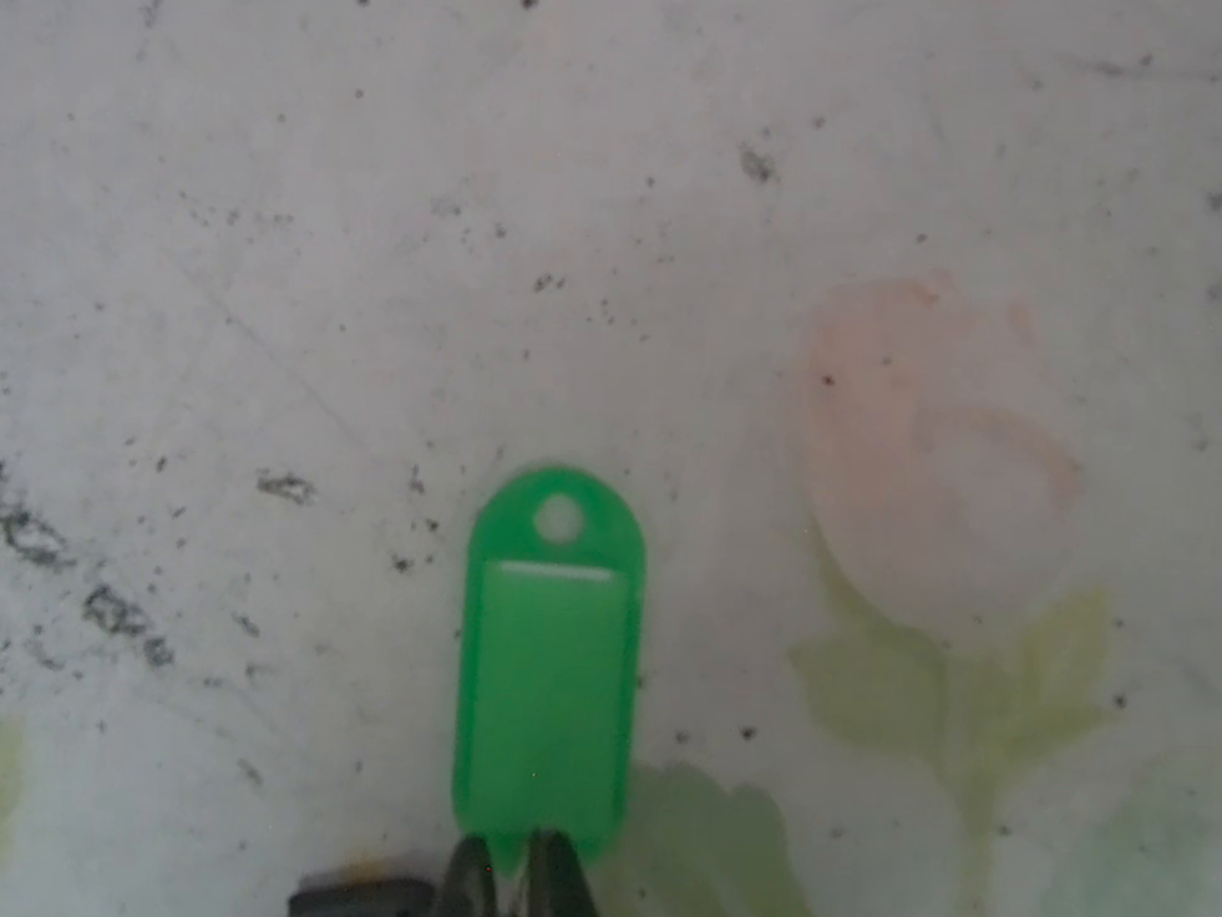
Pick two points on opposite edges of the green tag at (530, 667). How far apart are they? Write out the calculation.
Physical span ≈ 2.2 cm
Edges: (462, 662), (635, 675)
Span in the image = √((635 − 462)² + (675 − 662)²) = 173 px
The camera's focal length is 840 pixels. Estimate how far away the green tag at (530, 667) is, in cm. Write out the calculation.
Depth = focal length × physical span ÷ span in the image = 840 × 2.2 ÷ 173 = 10.7 cm
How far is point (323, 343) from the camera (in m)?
0.104
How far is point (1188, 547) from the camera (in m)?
0.103
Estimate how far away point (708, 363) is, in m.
0.103
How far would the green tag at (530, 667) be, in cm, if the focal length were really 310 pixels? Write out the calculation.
Depth = focal length × physical span ÷ span in the image = 310 × 2.2 ÷ 173 = 3.9 cm
